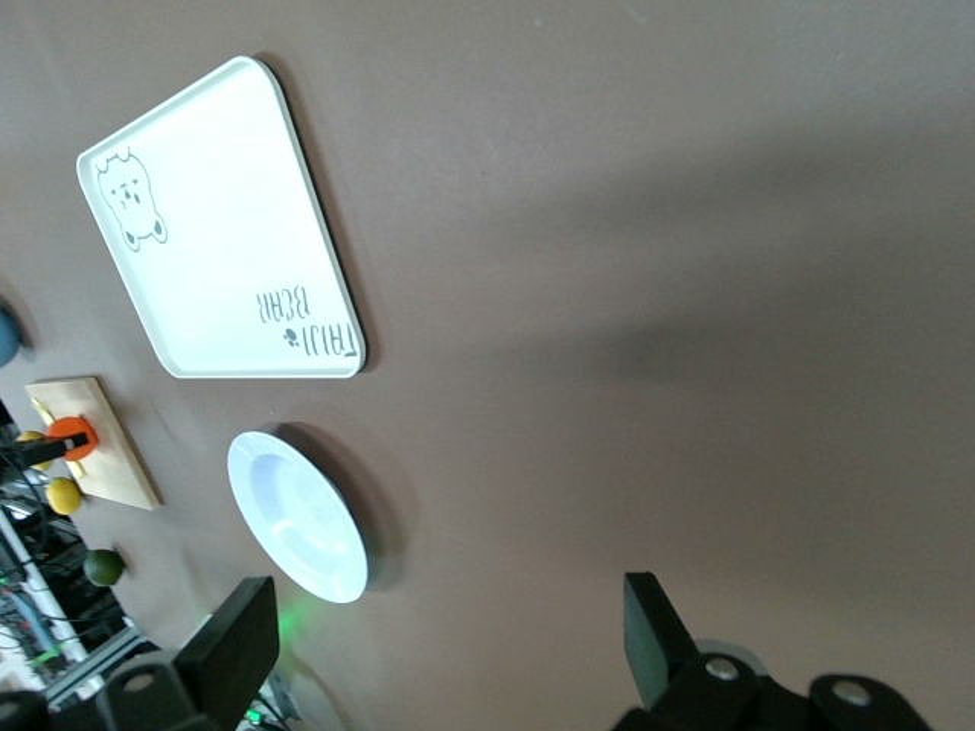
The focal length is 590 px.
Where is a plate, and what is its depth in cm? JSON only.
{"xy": [296, 513], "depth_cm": 69.4}
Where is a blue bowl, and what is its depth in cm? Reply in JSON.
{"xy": [8, 328], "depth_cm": 103.8}
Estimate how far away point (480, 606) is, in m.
0.572
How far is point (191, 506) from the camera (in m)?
0.912
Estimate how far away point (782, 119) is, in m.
0.273
